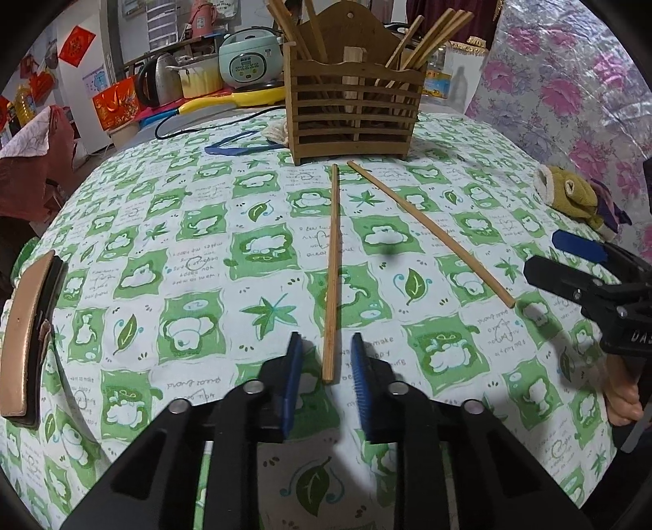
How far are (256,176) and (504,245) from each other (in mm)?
248

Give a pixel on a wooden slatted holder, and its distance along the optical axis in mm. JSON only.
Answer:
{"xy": [353, 98], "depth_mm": 209}

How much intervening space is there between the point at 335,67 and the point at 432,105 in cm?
60.1

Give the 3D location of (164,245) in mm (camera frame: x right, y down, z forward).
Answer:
(-129, -25, 168)

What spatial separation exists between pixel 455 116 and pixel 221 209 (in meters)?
0.59

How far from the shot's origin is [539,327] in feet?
0.44

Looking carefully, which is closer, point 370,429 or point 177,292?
point 370,429

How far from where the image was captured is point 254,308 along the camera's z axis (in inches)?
5.47

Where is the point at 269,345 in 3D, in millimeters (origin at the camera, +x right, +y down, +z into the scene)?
(-30, 36, 126)

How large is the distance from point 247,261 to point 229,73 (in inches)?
31.16

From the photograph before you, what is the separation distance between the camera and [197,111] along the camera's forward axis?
0.44 m

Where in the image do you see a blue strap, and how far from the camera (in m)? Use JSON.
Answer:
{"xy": [241, 143], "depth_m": 0.291}

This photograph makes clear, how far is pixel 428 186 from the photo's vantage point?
237 mm

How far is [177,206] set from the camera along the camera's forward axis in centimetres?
20.1

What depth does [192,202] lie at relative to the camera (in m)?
0.20

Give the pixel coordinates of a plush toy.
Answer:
[571, 196]

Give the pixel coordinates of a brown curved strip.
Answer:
(25, 338)

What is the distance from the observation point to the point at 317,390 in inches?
4.43

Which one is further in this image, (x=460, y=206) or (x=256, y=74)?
(x=256, y=74)

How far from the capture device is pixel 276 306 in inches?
5.56

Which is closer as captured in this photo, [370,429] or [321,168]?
[370,429]
